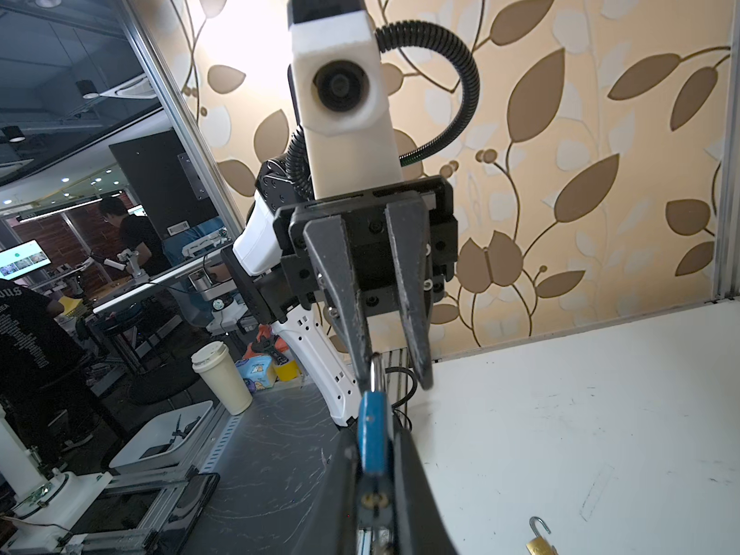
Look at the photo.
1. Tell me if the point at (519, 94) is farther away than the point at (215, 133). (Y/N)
N
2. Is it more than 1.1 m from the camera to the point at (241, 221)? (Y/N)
N
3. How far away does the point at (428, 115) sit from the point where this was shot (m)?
roughly 0.622 m
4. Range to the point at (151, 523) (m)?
roughly 0.670 m
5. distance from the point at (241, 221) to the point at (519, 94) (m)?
roughly 0.666 m
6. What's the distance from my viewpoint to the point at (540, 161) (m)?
roughly 0.630 m
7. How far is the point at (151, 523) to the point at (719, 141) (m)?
roughly 1.344 m
